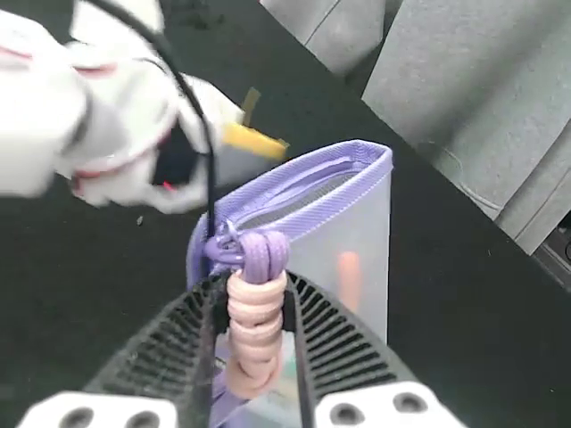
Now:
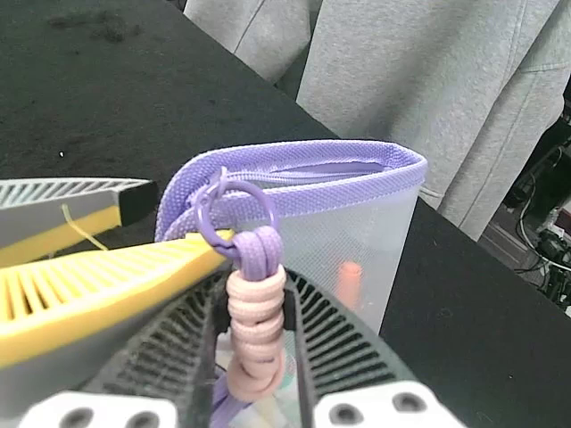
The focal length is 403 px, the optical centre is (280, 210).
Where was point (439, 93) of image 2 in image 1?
[511, 105]
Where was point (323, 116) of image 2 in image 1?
[388, 117]
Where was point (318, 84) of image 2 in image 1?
[387, 85]
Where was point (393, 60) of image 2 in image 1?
[468, 67]
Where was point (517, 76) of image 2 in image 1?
out of view
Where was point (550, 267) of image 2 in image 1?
out of view
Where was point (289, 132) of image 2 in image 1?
[358, 131]
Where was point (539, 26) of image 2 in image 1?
out of view
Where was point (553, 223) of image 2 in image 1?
out of view
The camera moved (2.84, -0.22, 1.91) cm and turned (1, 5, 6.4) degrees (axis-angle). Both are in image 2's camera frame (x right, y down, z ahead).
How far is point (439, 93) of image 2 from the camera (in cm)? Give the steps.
Same point in image 1: (511, 105)
Lens distortion: small
Corrected for the turn = (511, 105) rotated by (-1, -5, -6.4) degrees = (454, 95)
Disparity in x = 454 - 439 = 15 px
Pixels from centre = 454 - 280 = 174 px
Depth = (focal length × move right - pixels from centre × move ahead) / disparity = (403 × 2.84 - 174 × 1.91) / 15 = (1144.52 - 332.34) / 15 = 812.18 / 15 = 54.1 cm
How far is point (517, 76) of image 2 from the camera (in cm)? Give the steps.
Same point in image 1: out of view, so can't triangulate
Depth ≈ 50.3 cm
